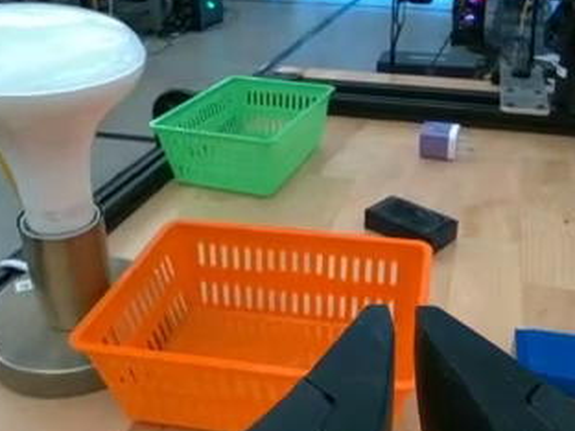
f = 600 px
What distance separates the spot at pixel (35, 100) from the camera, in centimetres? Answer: 24cm
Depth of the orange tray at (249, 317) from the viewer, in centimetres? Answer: 36cm
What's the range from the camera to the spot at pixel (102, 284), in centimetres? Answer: 32cm
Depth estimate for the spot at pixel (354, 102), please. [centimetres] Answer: 66cm
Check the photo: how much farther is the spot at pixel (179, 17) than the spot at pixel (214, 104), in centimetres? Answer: 335cm
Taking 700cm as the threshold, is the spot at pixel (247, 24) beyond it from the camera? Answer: no
